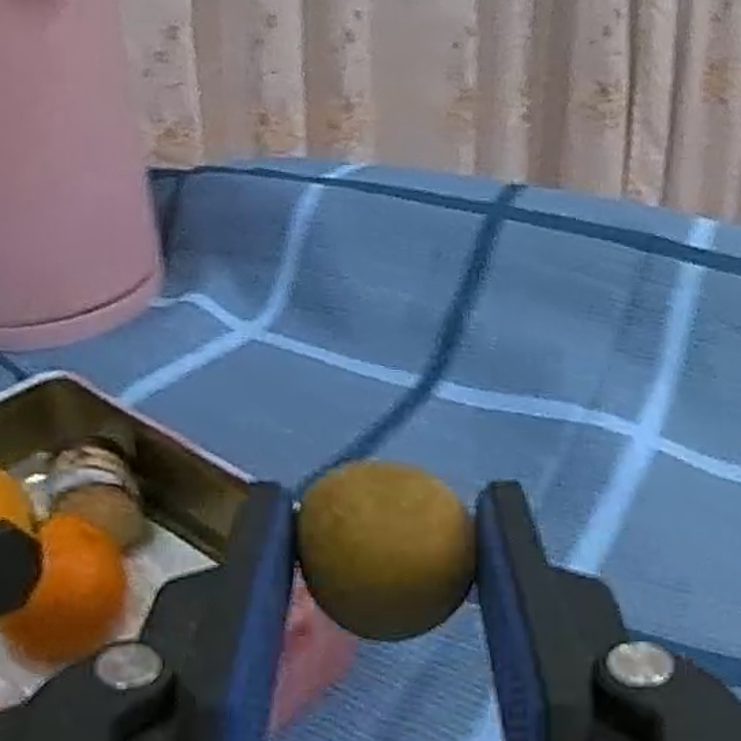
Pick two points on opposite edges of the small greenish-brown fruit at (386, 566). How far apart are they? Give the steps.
Physical size ≈ 2.5 cm
Opposite edges: (386, 463), (386, 639)
Apparent size = 639 − 463 = 176 px
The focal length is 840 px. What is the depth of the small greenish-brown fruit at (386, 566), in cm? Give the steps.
Distance from the camera = focal length × physical size / apparent size = 840 × 2.5 / 176 = 11.9 cm
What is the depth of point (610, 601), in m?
0.09
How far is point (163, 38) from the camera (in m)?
1.02
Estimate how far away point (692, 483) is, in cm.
30.2
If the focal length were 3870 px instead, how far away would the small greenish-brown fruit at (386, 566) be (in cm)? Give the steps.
Distance from the camera = focal length × physical size / apparent size = 3870 × 2.5 / 176 = 55.0 cm
